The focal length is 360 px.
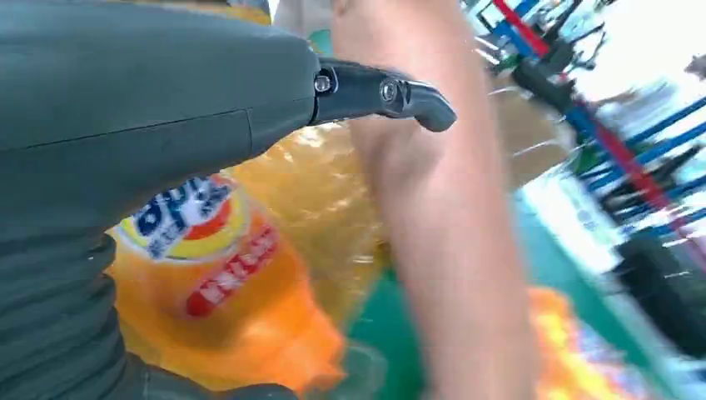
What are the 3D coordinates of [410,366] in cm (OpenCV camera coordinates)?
(4.6, 14.6, 31.7)

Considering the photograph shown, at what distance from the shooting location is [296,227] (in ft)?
1.04

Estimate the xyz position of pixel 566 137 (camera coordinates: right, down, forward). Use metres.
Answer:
(0.401, -0.126, 0.685)

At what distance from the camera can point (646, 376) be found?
668 mm

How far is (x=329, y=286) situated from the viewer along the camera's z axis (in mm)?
305

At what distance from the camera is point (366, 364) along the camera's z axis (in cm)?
28.7

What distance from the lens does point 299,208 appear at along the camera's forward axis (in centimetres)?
33.2

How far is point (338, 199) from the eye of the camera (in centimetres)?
37.0

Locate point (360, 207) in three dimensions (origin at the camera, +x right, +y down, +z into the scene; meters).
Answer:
(0.002, 0.005, 0.384)

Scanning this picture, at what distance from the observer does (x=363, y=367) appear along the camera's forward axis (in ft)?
0.93

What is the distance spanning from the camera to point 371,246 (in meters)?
0.36

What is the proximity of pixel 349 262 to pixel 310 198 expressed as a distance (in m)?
0.07

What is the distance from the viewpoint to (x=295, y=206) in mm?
332

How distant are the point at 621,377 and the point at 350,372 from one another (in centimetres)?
35.4
